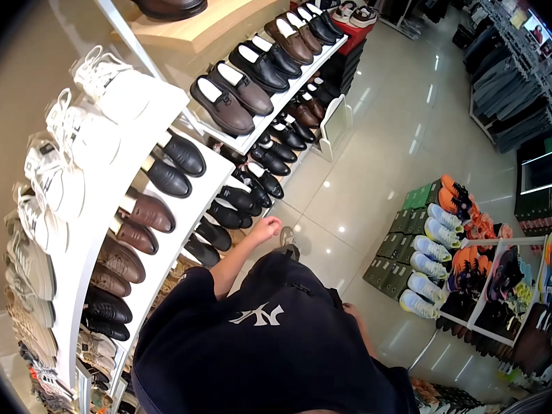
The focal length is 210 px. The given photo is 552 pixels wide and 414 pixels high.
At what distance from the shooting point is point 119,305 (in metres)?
0.597

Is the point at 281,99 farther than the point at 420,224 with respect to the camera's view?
No

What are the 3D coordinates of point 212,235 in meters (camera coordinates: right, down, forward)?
(-0.305, 0.137, 0.980)

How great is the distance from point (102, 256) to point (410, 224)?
1696 mm

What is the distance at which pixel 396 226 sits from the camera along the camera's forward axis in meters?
1.410

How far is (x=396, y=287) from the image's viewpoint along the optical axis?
94.2cm

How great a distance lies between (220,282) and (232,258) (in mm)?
81

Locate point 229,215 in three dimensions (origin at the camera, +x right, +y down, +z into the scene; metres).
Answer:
(-0.226, 0.040, 1.014)

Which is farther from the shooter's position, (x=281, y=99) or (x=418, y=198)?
(x=418, y=198)

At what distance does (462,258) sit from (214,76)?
60.27 inches

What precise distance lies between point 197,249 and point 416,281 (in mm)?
1117

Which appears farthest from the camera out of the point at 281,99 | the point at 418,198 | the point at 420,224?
the point at 418,198

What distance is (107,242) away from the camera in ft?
1.871

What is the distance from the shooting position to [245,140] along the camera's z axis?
722 mm

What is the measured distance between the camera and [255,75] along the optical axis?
0.687 m

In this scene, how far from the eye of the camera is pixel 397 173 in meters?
1.771

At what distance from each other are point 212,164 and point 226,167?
0.165ft

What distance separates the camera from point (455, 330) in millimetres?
759

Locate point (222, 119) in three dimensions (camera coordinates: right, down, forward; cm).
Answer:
(-17.9, -29.5, 65.1)

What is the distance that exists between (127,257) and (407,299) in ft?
4.198

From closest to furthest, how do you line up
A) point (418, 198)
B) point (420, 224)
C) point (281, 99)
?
point (281, 99) → point (420, 224) → point (418, 198)

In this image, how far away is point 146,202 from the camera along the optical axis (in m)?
0.616
